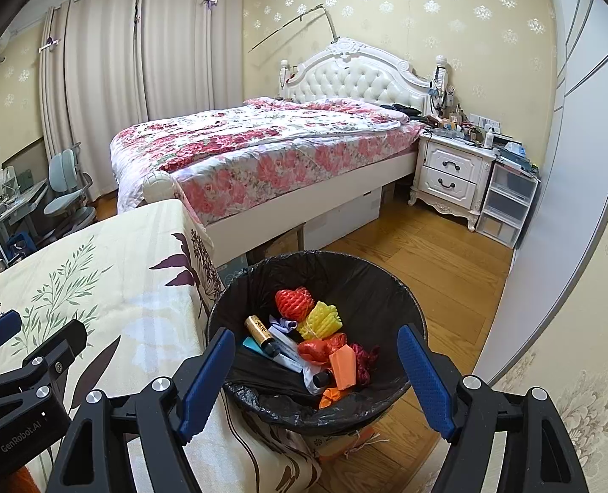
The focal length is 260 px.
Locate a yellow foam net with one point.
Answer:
[321, 321]

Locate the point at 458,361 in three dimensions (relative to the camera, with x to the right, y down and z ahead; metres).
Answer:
(0.584, 0.428, 0.789)

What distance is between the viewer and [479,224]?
1.517 meters

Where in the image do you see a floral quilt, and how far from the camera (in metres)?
[270,149], 0.862 metres

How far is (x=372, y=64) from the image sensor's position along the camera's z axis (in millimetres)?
1857

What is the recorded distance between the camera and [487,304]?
1007 millimetres

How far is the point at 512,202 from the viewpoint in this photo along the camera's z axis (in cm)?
128.1

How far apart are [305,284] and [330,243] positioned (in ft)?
3.321

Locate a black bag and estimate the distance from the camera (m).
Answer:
(355,272), 0.398 m

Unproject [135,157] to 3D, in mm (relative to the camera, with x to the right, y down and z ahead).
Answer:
(-730, -398, 905)

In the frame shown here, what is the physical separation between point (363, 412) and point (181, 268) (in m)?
0.255

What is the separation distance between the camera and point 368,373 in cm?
30.9

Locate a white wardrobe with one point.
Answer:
(566, 192)

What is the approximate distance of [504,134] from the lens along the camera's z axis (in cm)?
140.2

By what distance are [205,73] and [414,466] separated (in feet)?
12.156

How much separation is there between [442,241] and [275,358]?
1432 mm

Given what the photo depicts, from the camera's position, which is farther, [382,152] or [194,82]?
[194,82]

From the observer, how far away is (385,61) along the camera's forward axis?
1760mm

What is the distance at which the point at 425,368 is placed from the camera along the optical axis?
0.251 ft

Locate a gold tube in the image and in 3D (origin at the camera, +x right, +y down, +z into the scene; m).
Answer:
[262,334], at (-0.060, 0.125, 0.354)

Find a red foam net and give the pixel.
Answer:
[294,304]

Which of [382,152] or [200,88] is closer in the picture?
[382,152]

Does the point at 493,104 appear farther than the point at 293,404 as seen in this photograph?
Yes
